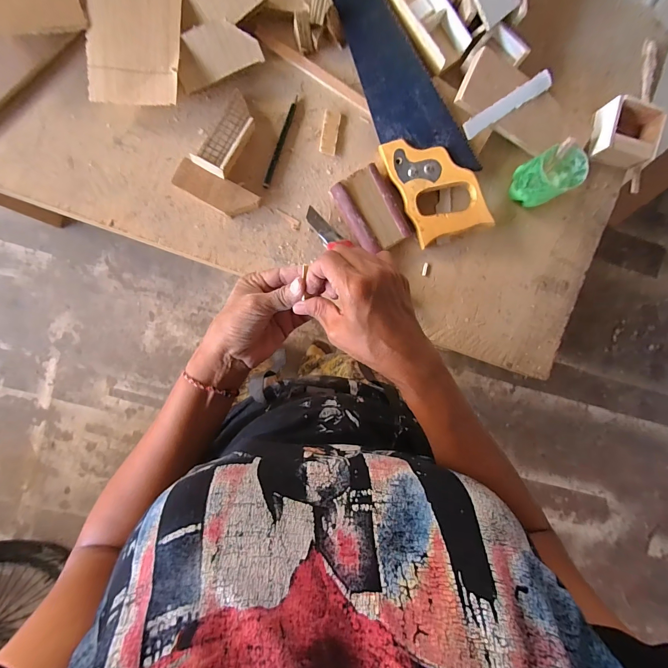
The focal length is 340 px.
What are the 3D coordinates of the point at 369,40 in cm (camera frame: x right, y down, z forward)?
(4.5, -37.2, 42.8)

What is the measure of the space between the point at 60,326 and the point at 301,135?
1.152 meters

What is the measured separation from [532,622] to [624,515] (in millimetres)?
1865

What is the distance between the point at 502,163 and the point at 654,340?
1.679 metres

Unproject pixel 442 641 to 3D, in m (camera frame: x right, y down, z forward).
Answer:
(0.047, 0.133, 0.147)

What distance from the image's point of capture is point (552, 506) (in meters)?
1.402

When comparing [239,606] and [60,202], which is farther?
[60,202]

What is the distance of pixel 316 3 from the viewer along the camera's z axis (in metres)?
0.407

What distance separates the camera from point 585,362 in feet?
4.651

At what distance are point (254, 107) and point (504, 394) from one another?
53.33 inches

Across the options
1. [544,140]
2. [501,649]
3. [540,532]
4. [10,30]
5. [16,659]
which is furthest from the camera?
[544,140]

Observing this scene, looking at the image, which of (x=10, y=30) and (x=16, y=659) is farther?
(x=10, y=30)

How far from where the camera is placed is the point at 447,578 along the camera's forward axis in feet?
0.544

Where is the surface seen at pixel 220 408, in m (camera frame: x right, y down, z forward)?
(-0.104, 0.069, 0.311)

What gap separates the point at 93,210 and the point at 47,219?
39.02 inches

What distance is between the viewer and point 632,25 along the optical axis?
0.488 metres

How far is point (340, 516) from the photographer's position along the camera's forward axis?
18.6 centimetres

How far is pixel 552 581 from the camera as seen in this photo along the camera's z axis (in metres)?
0.178

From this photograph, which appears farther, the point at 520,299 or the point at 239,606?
the point at 520,299

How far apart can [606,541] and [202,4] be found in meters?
2.088

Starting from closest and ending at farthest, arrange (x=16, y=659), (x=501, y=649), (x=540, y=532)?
(x=501, y=649), (x=16, y=659), (x=540, y=532)

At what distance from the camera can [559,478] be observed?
4.647 feet

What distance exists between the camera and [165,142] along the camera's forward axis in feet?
1.359
